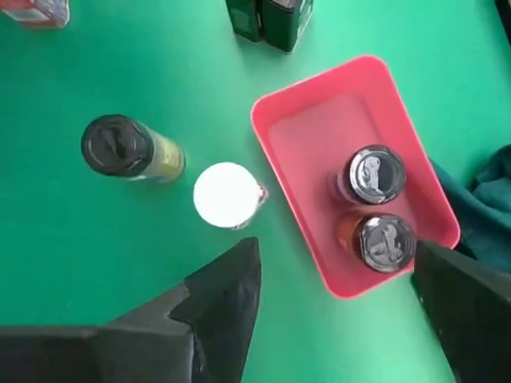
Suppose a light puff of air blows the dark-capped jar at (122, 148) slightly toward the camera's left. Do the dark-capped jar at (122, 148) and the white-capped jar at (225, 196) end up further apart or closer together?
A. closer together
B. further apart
B. further apart
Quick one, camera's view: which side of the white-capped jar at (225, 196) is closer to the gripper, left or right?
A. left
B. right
B. right
